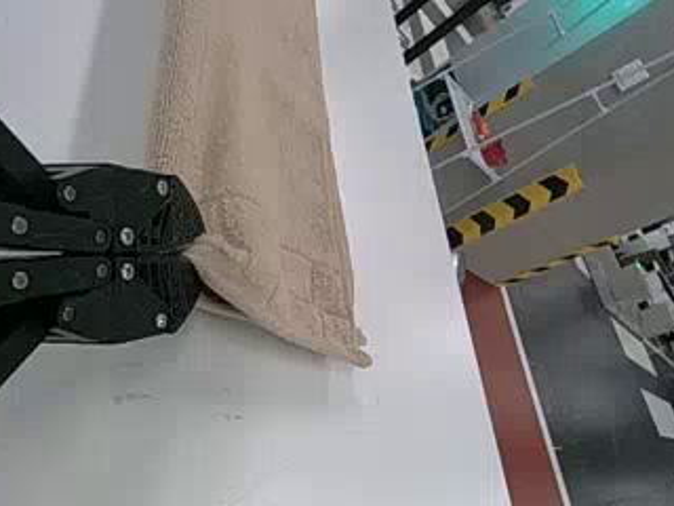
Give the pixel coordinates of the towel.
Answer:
(266,159)

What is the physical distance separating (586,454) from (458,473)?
3.336 metres

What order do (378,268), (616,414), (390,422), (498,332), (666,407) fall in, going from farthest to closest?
(666,407)
(616,414)
(498,332)
(378,268)
(390,422)

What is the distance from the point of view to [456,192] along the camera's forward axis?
242.0 centimetres

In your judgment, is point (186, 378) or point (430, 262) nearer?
point (186, 378)

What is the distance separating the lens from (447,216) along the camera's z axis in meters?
2.420

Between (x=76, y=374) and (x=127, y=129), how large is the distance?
0.426 feet

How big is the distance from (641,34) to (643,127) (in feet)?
1.627

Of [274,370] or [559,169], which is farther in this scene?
[559,169]

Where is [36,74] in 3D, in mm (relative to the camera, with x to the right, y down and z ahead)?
(-141, -84, 221)

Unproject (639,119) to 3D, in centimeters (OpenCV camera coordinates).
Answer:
(129.2, -57.3, 187.2)

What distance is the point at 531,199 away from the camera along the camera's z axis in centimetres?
213.8

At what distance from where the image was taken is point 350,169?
0.414 m

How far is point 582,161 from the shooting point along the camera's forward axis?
6.580 ft

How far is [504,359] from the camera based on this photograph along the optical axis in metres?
2.628

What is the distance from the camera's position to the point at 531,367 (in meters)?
2.899

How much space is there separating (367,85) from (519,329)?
9.352 ft

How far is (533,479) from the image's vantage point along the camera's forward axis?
7.447 feet
